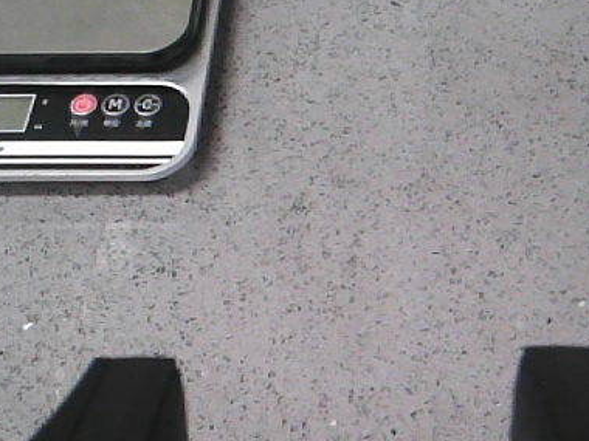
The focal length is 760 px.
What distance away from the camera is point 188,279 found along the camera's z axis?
32.0cm

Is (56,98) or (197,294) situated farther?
(56,98)

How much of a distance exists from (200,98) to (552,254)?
16.7 cm

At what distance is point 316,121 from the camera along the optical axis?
0.358 meters

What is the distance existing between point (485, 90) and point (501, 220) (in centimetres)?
7.4

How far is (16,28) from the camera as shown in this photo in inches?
14.15

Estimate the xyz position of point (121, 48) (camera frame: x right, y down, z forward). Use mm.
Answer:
(-78, -77, 347)

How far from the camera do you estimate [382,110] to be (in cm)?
35.8

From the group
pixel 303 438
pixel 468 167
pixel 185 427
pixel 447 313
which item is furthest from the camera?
pixel 468 167

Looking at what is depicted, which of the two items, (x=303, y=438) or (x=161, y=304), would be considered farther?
(x=161, y=304)

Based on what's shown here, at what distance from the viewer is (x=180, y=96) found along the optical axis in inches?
13.62

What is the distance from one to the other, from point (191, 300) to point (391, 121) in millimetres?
124

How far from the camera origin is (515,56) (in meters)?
0.369

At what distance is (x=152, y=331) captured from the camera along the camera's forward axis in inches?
12.15

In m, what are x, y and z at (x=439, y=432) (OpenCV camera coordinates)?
(0.052, 0.076, 0.276)

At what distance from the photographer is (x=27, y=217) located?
0.345 m

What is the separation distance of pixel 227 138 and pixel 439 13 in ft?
0.429

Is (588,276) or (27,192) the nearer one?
(588,276)

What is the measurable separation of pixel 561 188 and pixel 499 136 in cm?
3.7

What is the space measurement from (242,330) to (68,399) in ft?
0.687

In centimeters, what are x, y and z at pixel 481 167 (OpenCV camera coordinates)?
(8.3, -2.3, 33.6)

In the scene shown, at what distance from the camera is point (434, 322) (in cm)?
29.8

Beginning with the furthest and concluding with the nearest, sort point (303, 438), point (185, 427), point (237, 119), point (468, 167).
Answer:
point (237, 119) → point (468, 167) → point (303, 438) → point (185, 427)
